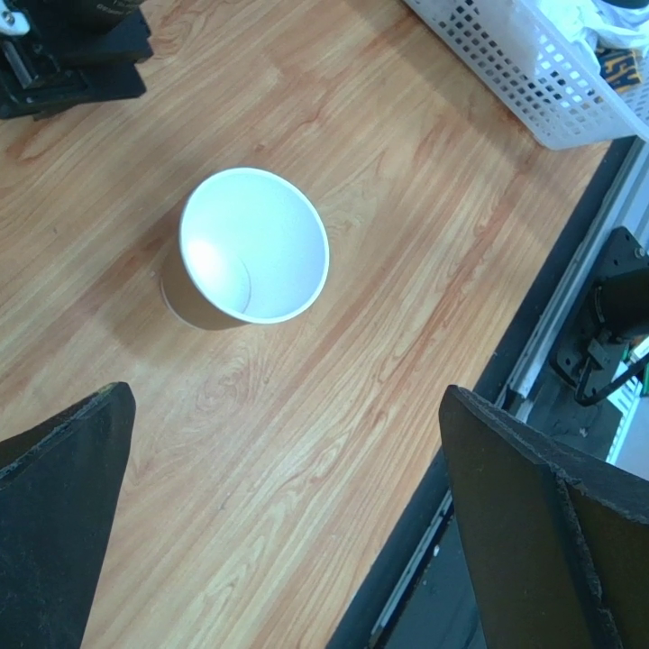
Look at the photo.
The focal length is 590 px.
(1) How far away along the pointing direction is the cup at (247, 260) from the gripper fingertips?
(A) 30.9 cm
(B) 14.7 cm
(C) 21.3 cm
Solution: C
